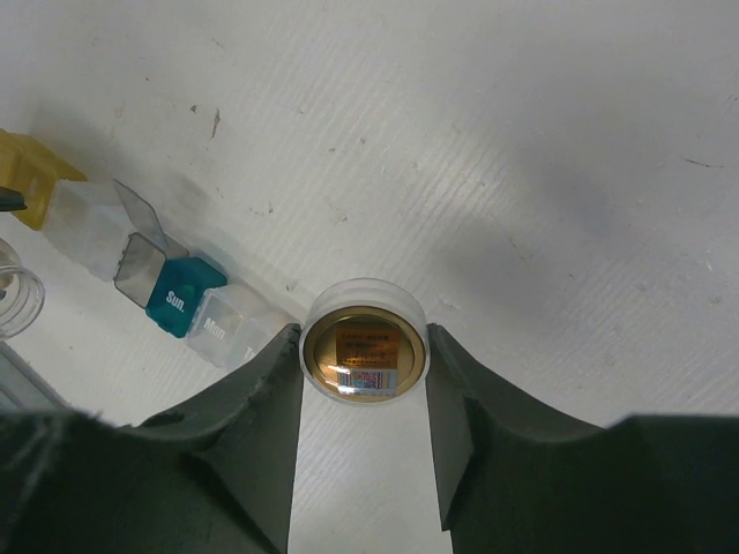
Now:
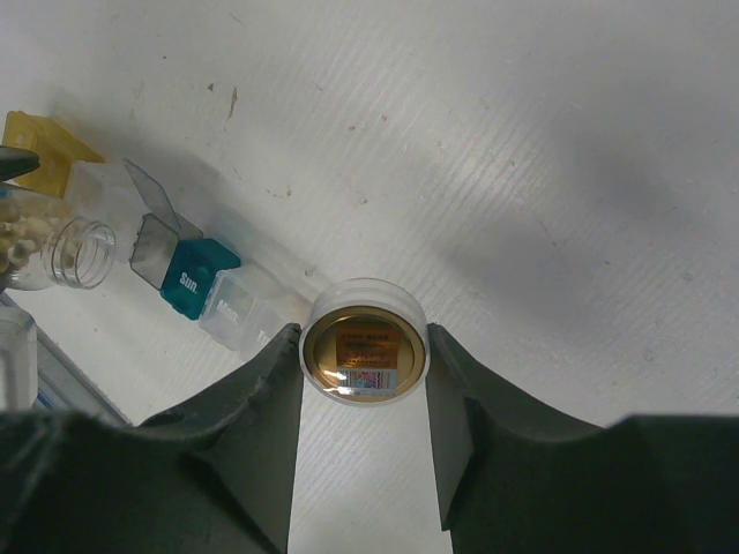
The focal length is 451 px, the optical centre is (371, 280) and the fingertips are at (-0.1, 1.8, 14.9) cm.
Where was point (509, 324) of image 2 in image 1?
[482, 334]
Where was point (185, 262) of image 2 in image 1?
[171, 281]
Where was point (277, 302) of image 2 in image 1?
[264, 320]
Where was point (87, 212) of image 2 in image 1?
[69, 230]
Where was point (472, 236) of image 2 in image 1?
[447, 251]
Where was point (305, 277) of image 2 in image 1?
[287, 292]
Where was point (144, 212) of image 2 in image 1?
[131, 231]
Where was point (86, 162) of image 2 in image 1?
[69, 180]
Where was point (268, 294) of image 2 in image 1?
[255, 312]
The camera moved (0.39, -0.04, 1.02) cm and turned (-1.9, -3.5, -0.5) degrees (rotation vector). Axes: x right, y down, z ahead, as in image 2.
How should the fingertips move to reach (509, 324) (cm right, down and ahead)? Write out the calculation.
Same point in image 1: (482, 334)
Lens distortion: small
Corrected for the turn = (482, 334) rotated by (1.9, 3.5, 0.5) degrees = (511, 321)
Disparity in y = 321 - 324 = -3 px, too small to triangulate
Estimated depth ≈ 20.6 cm
Right of the camera = (x - centre x) × depth / focal length = (509 - 371) × 20.6 / 451 = 6.3 cm
Down from the camera = (y - centre y) × depth / focal length = (324 - 280) × 20.6 / 451 = 2.0 cm
From the fingertips = (right, down, depth) - fingertips = (6.3, 2.0, 20.6) - (-0.1, 1.8, 14.9) = (6.4, 0.2, 5.7) cm
If I closed now, would that point be between the fingertips? no
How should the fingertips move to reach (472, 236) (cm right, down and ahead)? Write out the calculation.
Same point in image 1: (447, 251)
Lens distortion: small
Corrected for the turn = (447, 251) rotated by (1.9, 3.5, 0.5) degrees = (476, 236)
Disparity in x = 476 - 472 = 4 px, too small to triangulate
Estimated depth ≈ 20.4 cm
Right of the camera = (x - centre x) × depth / focal length = (472 - 371) × 20.4 / 451 = 4.6 cm
Down from the camera = (y - centre y) × depth / focal length = (236 - 280) × 20.4 / 451 = -2.0 cm
From the fingertips = (right, down, depth) - fingertips = (4.6, -2.0, 20.4) - (-0.1, 1.8, 14.9) = (4.7, -3.8, 5.5) cm
If I closed now, would that point be between the fingertips? no
